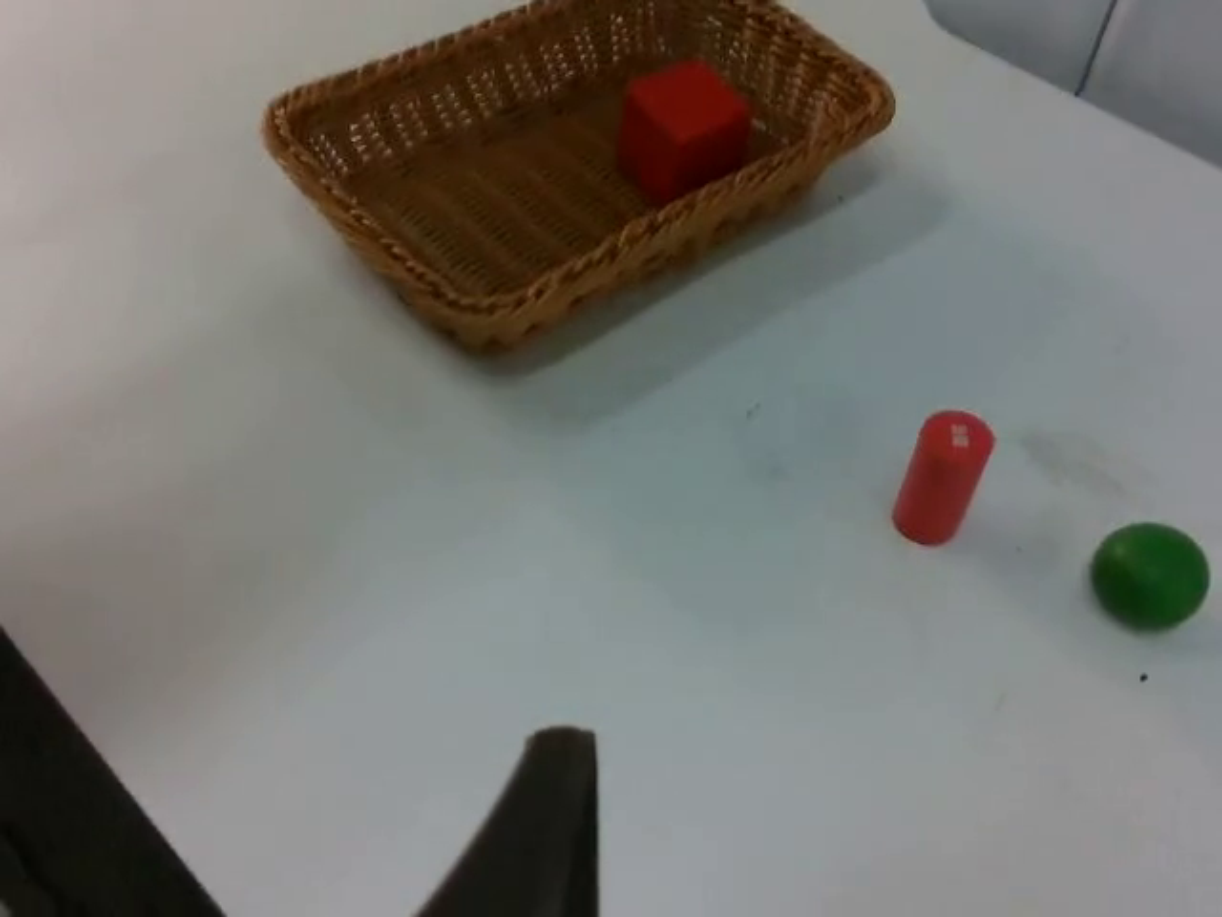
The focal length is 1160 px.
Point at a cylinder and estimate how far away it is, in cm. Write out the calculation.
Position in the image: (957, 440)
Endpoints: (909, 464), (975, 490)
Span in the image = √((975 − 909)² + (490 − 464)²) = 71 px
Real span ≈ 2.9 cm
Distance from the camera = focal length × real span ÷ span in the image = 1160 × 2.9 ÷ 71 = 47.4 cm
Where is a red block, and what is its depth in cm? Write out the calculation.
Position in the image: (684, 132)
Endpoints: (619, 156), (742, 98)
Span in the image = √((742 − 619)² + (156 − 98)²) = 136 px
Real span ≈ 7.2 cm
Distance from the camera = focal length × real span ÷ span in the image = 1160 × 7.2 ÷ 136 = 61.4 cm
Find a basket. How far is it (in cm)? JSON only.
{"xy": [455, 157], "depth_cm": 65.1}
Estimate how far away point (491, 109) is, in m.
0.660
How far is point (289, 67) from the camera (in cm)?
72.0
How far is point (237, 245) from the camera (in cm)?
61.8
